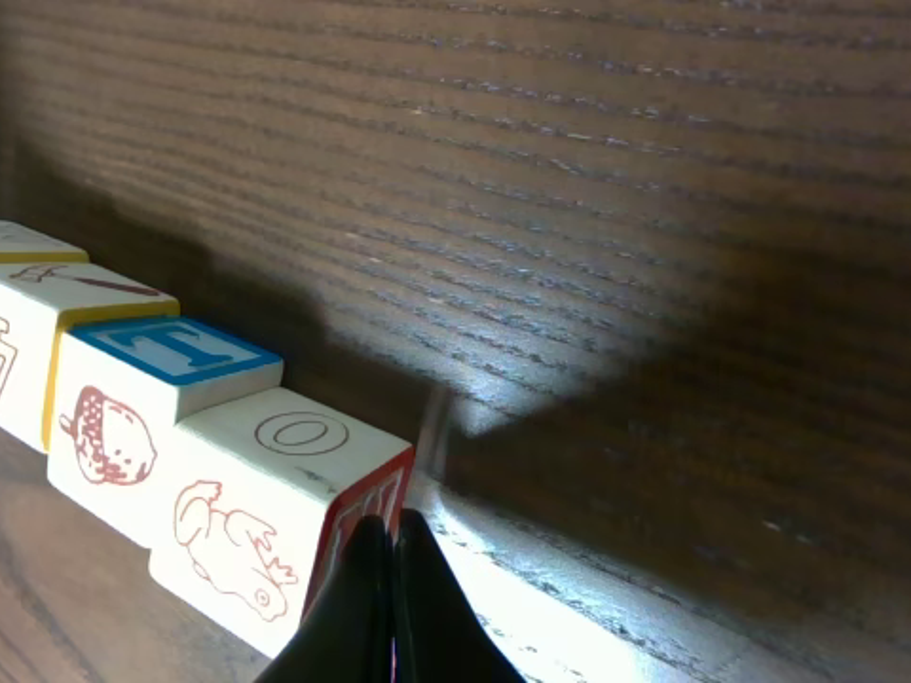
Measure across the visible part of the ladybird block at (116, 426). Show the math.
Actual size ≈ 4.0 cm
Endpoints: (63, 492), (200, 323)
Size in the image = √((200 − 63)² + (492 − 323)²) = 218 px
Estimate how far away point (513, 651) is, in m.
0.108
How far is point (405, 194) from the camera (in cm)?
10.8
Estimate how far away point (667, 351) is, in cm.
9.1
